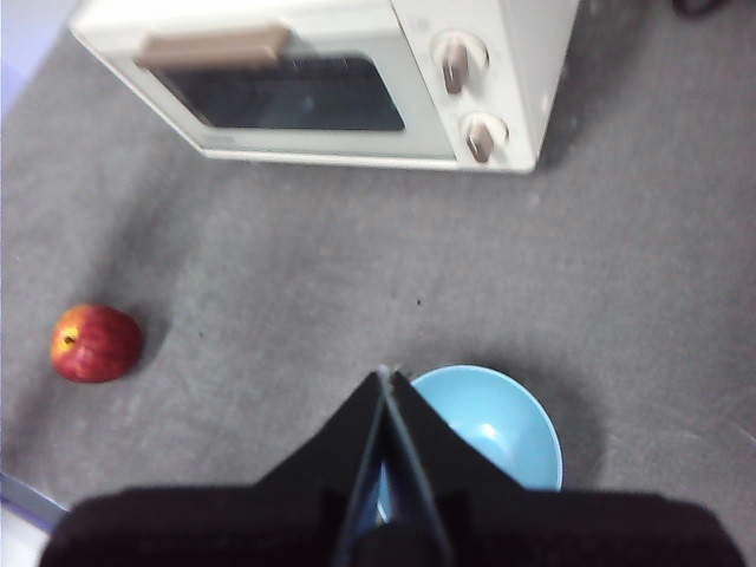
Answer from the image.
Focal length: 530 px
the apple left or right of hand	left
distance from camera to the apple	48.4 centimeters
sideways offset of the blue bowl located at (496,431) from fingertips	right 7.8 centimeters
the blue bowl along-axis offset from the gripper tips	20.0 centimeters
the blue bowl vertical alignment error from the gripper's centerline, hand camera	down 16.5 centimeters
